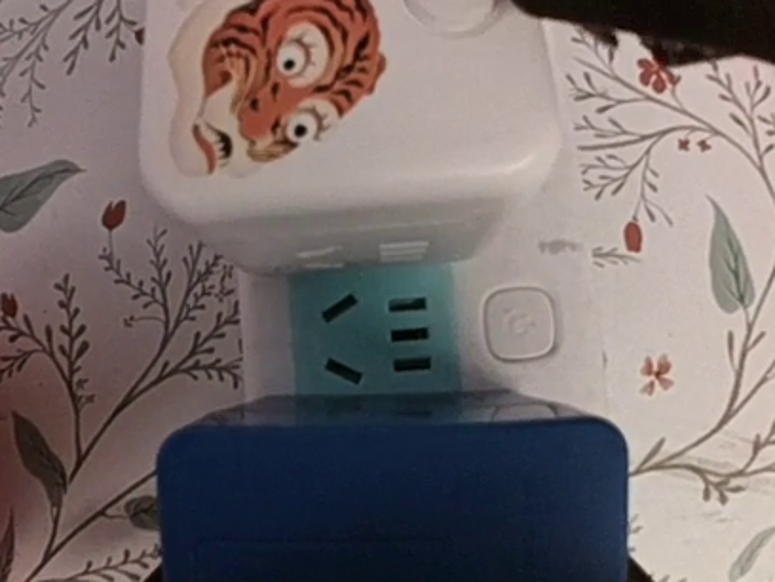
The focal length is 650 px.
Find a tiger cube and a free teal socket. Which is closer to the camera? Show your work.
Tiger cube: pixel (352, 103), depth ≈ 7.8 cm
Free teal socket: pixel (373, 328), depth ≈ 13.3 cm
Depths: 7.8 < 13.3
Closer to the camera: tiger cube
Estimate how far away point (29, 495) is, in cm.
15.5
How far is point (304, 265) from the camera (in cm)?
11.8
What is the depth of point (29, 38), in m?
0.17
